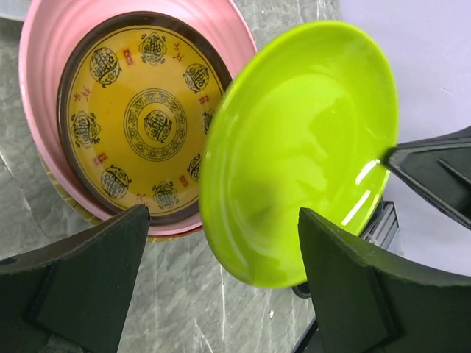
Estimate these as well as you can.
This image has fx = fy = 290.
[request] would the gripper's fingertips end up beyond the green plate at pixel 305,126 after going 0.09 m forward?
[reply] Yes
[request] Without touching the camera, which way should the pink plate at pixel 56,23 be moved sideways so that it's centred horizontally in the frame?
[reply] right
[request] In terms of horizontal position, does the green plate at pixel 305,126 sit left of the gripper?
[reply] No
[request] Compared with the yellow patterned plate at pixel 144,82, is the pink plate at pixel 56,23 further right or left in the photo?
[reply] left
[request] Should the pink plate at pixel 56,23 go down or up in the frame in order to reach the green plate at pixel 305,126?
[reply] down
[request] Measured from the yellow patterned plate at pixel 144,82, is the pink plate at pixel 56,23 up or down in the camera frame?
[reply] up
